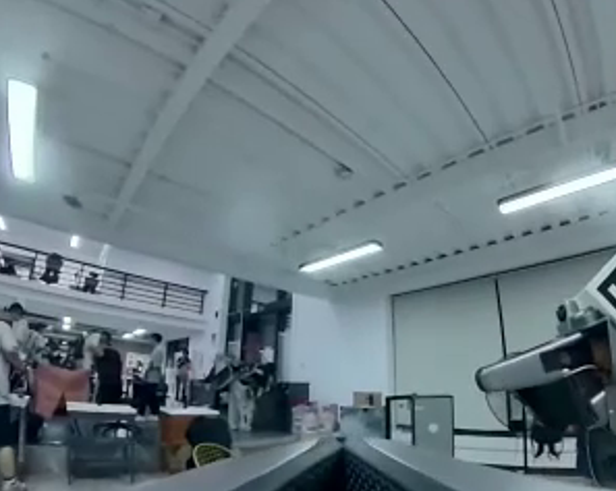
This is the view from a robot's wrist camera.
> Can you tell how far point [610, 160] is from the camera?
Roughly 2.03 meters.
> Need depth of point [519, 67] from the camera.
Roughly 1.54 meters.
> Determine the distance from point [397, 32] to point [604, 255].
Roughly 3.63 meters.
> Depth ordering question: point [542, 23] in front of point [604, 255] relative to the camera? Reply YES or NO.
YES.
